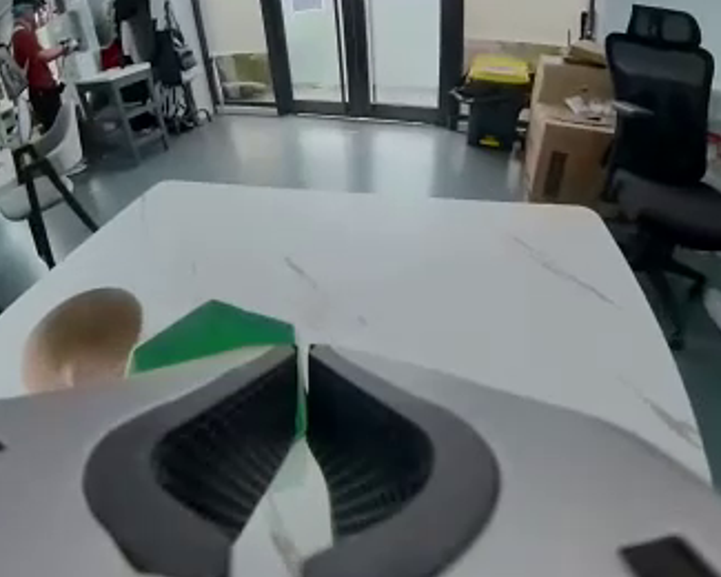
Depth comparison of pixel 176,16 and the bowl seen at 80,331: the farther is pixel 176,16.
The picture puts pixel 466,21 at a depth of 186 cm.
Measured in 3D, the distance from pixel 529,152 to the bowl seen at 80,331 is 216 cm.
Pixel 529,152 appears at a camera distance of 180 cm.
